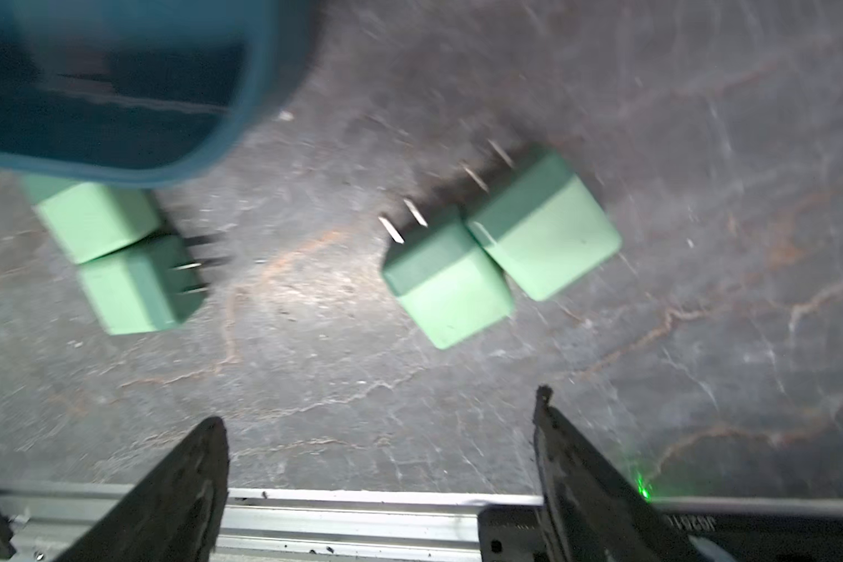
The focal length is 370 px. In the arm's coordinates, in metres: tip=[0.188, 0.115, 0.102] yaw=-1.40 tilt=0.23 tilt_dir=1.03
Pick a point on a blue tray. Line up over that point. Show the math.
Blue tray: pixel (84, 45)
Spot straight below the gripper: (410, 307)
Error right in the picture: about -0.161 m
Error up in the picture: about 0.103 m
Picture right, in the arm's axes = (cos(yaw), sin(yaw)) = (cos(-1.40), sin(-1.40)) = (0.170, -0.985)
Picture up, in the arm's axes = (-sin(yaw), cos(yaw)) = (0.985, 0.170)
Move = error right * picture right + error up * picture up = -0.161 * (0.170, -0.985) + 0.103 * (0.985, 0.170) = (0.074, 0.176) m
Goal = tip + move = (0.188, 0.115) + (0.074, 0.176) = (0.262, 0.291) m
Distance to move = sqrt(0.074^2 + 0.176^2) = 0.191 m
Lined up already (within 0.02 m)? 0.191 >= 0.02, so no
